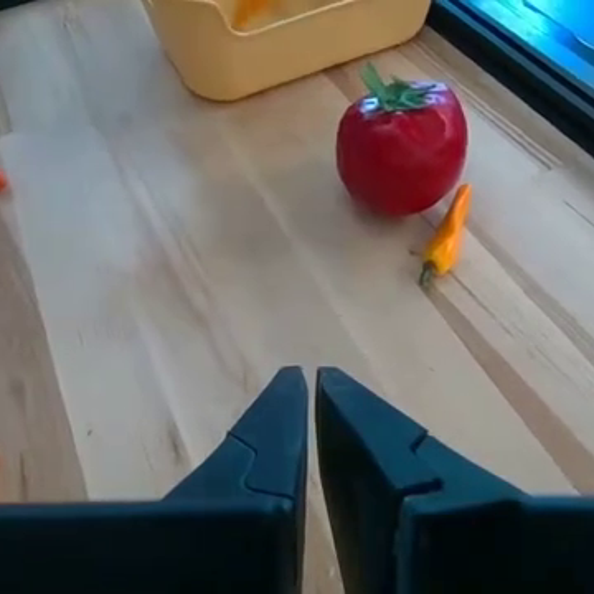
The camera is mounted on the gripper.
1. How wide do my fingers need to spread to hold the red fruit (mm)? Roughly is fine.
65 millimeters
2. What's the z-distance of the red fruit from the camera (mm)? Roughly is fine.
248 millimeters
